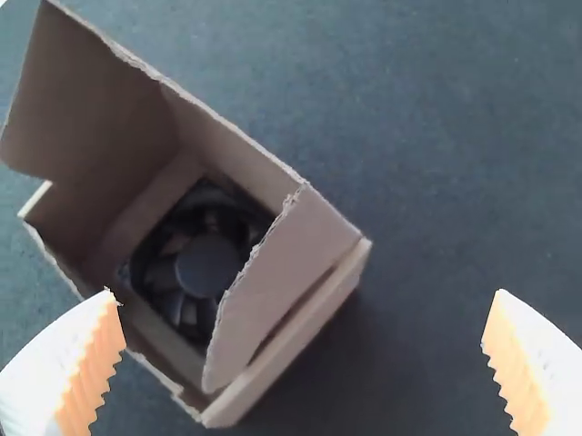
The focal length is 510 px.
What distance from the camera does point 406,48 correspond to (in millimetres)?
422

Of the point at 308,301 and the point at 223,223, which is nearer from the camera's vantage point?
the point at 308,301

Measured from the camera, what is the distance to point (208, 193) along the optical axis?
0.342 meters

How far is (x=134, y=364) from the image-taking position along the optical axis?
32.0 cm

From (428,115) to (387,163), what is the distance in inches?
2.39

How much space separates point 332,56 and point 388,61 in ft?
0.164

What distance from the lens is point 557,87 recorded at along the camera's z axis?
0.409m

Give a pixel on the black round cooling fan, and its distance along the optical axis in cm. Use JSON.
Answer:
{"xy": [205, 268], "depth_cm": 32.6}

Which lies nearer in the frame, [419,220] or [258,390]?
[258,390]

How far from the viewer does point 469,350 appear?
0.319 meters

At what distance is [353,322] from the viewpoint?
33.0cm

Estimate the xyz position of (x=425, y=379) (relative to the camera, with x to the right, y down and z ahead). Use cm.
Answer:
(8.5, 10.1, 31.3)

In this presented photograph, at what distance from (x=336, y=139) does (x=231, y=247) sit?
122mm

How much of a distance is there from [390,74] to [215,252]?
0.710 feet

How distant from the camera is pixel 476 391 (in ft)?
1.009

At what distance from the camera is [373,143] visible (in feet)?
1.253

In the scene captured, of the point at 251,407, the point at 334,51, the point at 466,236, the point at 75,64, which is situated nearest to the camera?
the point at 75,64

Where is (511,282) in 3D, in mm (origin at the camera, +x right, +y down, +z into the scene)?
(157, 40, 337)
